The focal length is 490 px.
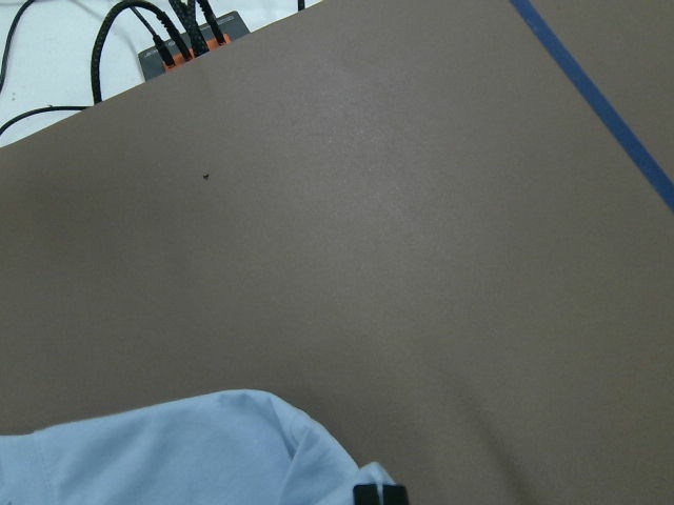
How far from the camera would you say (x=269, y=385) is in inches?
9.44

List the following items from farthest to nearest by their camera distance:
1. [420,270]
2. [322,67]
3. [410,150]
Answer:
[322,67], [410,150], [420,270]

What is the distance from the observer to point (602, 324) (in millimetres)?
236

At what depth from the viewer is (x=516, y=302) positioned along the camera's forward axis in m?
0.243

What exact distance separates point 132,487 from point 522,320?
0.203 m

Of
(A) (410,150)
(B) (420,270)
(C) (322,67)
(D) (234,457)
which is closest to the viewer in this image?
(D) (234,457)

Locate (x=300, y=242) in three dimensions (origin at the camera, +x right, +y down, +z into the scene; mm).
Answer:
(-20, -5, 261)

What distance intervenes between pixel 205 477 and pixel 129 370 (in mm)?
66

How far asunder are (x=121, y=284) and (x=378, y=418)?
0.152m

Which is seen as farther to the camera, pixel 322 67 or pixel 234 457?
pixel 322 67

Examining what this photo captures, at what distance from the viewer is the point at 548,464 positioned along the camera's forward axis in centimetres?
21.9

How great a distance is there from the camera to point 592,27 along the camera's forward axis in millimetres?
291

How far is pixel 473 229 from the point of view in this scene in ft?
0.842

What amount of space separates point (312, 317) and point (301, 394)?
0.124 feet

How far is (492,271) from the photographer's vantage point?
0.249m

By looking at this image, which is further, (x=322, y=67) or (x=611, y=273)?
(x=322, y=67)

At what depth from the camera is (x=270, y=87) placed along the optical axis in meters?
0.293

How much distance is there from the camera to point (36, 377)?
24.9 centimetres

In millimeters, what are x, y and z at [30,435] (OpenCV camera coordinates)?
(-152, 91, 239)

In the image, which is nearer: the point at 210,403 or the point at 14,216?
the point at 210,403

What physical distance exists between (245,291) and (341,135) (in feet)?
0.343

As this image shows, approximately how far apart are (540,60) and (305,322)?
0.205 metres

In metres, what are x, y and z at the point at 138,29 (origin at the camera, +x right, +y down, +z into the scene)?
(-0.177, -0.196, 0.431)
